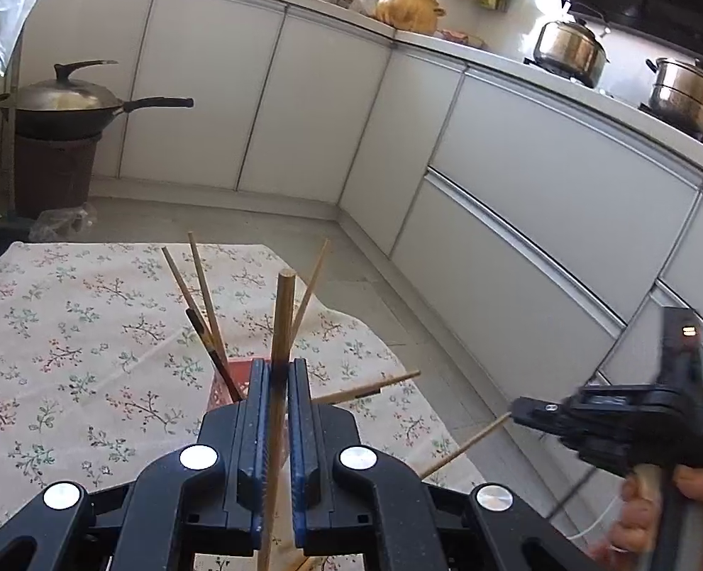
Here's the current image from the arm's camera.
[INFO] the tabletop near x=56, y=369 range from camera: 1.3 ft
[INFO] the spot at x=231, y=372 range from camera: 1.3 ft
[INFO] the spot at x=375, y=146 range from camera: 4.8 ft
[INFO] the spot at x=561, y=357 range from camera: 2.9 ft
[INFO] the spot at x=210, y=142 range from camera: 4.3 ft
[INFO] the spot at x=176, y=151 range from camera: 4.2 ft
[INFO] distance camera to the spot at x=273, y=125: 4.5 ft
